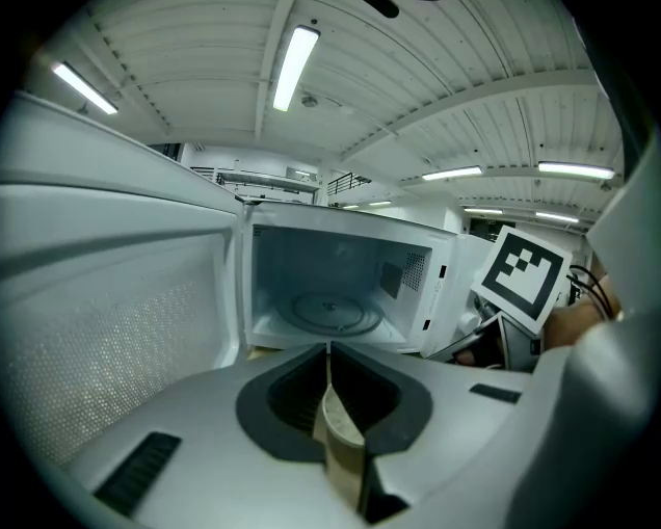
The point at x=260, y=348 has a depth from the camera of 0.26 metres.
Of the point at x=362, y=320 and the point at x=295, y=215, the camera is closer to the point at x=295, y=215.
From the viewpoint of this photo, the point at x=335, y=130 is 2.35 metres away.
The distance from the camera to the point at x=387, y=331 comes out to 0.30 metres.
